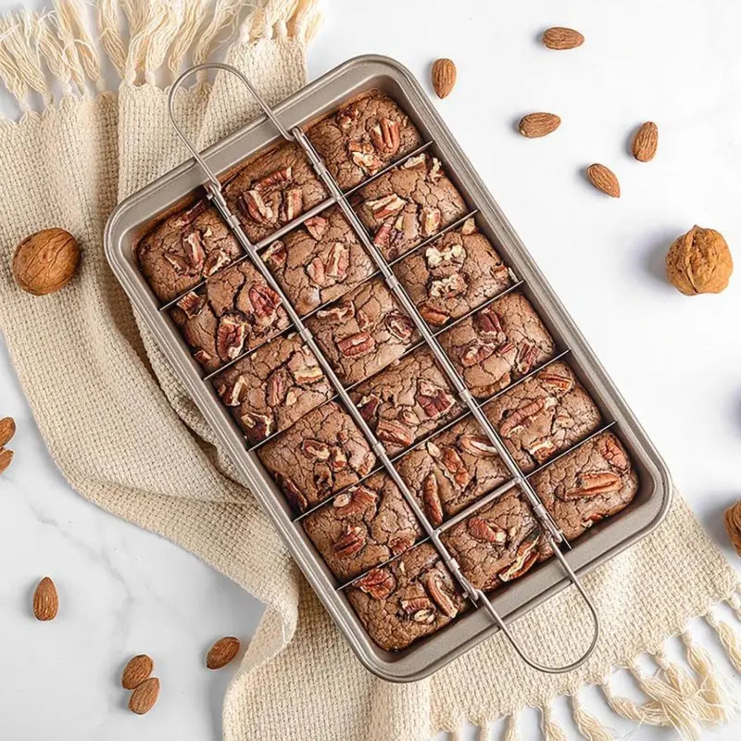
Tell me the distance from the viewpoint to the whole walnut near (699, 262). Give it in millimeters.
861 mm, roughly.

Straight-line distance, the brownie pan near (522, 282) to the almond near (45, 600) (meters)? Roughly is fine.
0.35 m or so.

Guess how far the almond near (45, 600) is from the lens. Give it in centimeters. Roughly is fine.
Looks like 88 cm.

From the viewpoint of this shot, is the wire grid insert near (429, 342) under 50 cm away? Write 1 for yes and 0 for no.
0

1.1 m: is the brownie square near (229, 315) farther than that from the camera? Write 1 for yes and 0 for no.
0

